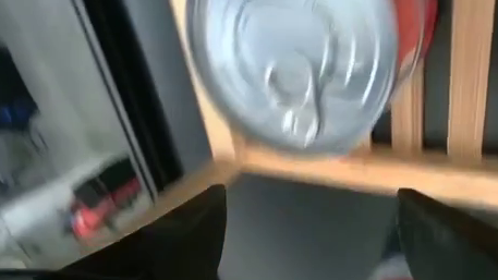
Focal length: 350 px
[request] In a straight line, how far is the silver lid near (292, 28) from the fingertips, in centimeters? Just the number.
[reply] 6.1
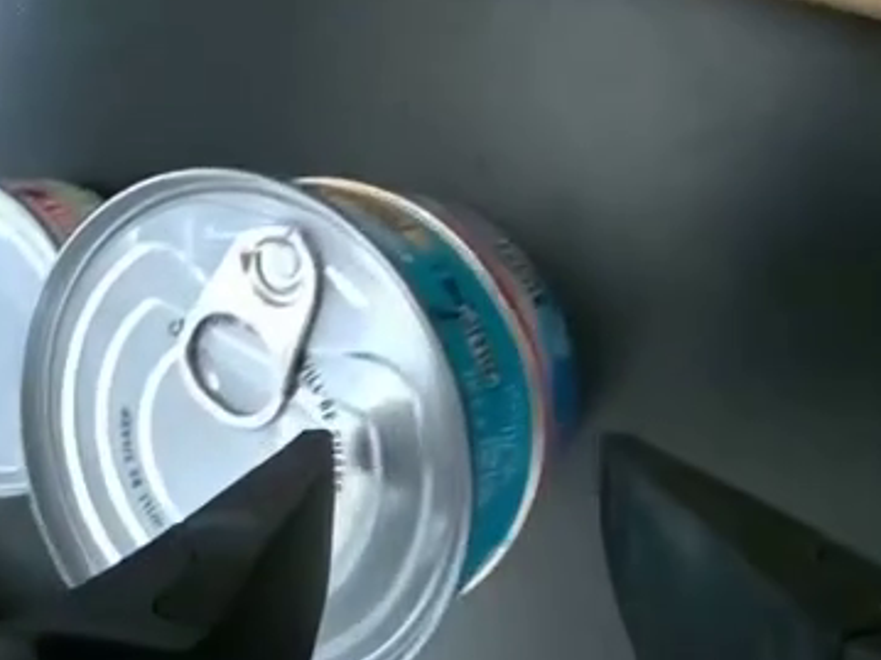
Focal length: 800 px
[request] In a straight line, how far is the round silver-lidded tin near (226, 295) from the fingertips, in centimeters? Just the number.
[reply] 4.0
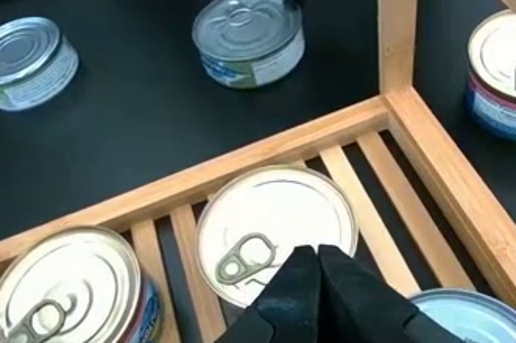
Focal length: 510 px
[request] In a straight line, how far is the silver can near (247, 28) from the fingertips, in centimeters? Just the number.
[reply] 30.8
